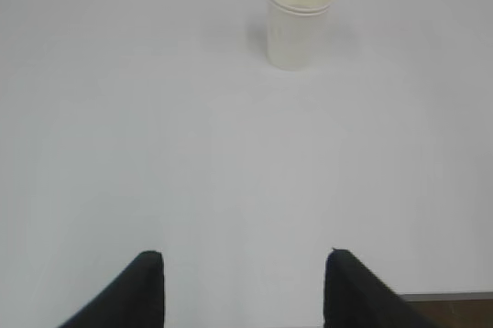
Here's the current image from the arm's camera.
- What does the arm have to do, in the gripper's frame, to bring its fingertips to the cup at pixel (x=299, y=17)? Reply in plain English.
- The three-part move needed to put the fingertips on the cup at pixel (x=299, y=17) is 58 millimetres to the right, 49 millimetres up and 376 millimetres forward.
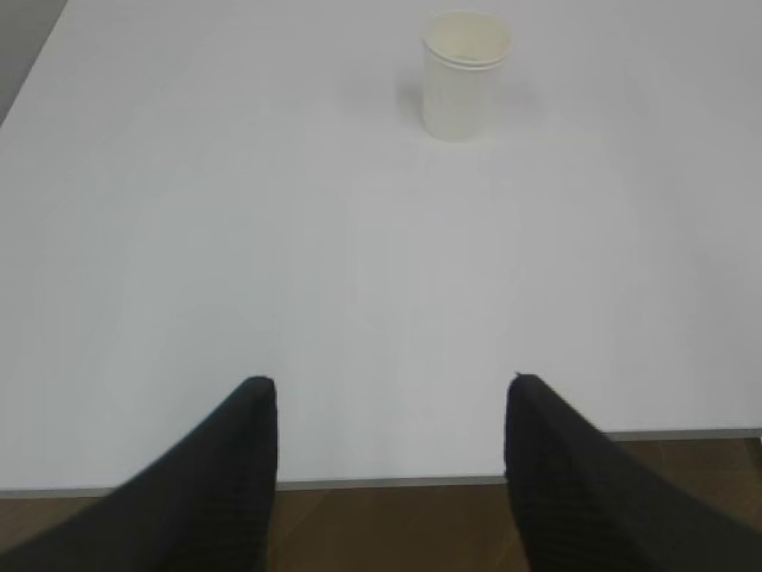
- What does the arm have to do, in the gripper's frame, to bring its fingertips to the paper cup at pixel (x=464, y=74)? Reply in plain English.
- The three-part move needed to put the fingertips on the paper cup at pixel (x=464, y=74) is 60 millimetres to the right, 48 millimetres up and 379 millimetres forward.
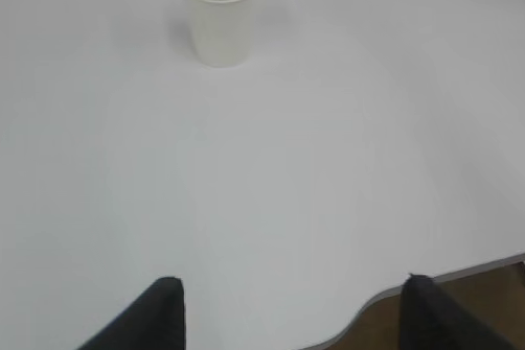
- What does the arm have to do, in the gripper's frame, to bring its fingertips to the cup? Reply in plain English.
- The three-part move needed to put the fingertips on the cup is 61 millimetres to the left, 52 millimetres up and 374 millimetres forward.
